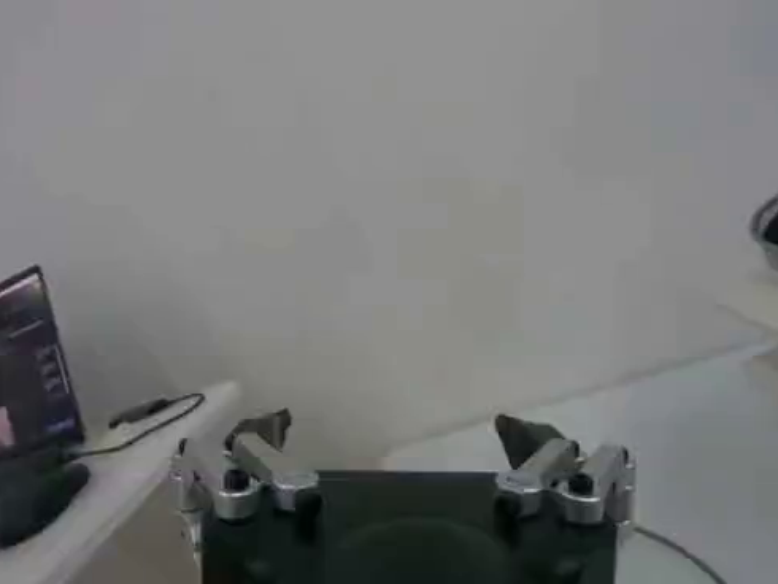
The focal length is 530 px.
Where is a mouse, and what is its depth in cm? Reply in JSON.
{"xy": [24, 510], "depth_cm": 47.4}
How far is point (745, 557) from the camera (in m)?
0.395
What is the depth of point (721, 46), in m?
0.555
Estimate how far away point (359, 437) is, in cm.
80.6
